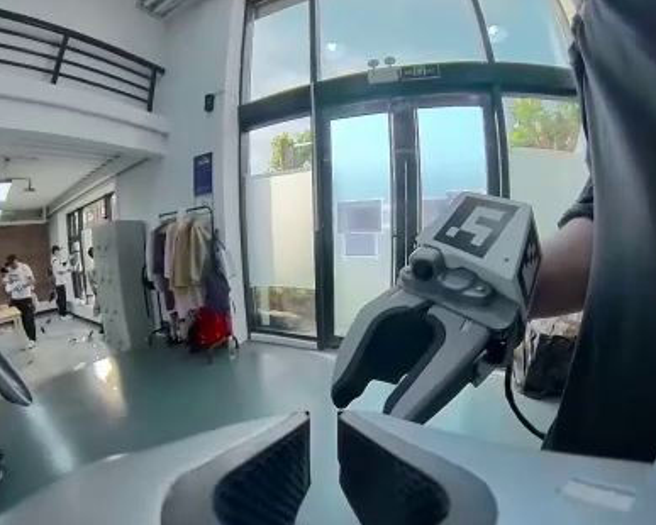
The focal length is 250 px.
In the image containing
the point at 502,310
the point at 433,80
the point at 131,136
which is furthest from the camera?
the point at 131,136

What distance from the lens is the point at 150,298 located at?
7.735ft

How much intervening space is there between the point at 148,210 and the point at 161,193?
30.5 centimetres

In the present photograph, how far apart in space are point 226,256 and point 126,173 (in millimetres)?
2066

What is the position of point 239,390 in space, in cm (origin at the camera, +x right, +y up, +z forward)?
(-60.9, -87.4, 157.2)

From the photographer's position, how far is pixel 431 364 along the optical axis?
5.92 inches

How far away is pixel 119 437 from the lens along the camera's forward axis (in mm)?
989

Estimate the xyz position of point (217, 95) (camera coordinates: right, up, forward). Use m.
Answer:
(-0.990, 1.548, 2.050)

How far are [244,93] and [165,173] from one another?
113.0cm

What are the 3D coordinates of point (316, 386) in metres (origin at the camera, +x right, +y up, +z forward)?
(-0.081, -0.858, 1.634)

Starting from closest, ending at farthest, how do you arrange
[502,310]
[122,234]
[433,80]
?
1. [502,310]
2. [433,80]
3. [122,234]

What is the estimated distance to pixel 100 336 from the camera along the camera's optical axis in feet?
8.998

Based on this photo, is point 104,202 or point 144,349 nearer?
point 144,349

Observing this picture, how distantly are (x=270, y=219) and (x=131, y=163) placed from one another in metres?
1.902

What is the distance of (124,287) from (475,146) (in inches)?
135.48

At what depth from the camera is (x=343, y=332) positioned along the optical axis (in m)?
2.173

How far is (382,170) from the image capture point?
75.60 inches

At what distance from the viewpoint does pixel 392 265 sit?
1947 mm

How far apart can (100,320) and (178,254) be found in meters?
2.780

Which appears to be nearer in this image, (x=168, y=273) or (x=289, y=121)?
(x=168, y=273)

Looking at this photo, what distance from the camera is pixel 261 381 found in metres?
1.685

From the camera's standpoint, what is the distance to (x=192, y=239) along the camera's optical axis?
1885mm

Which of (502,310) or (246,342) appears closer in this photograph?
(502,310)
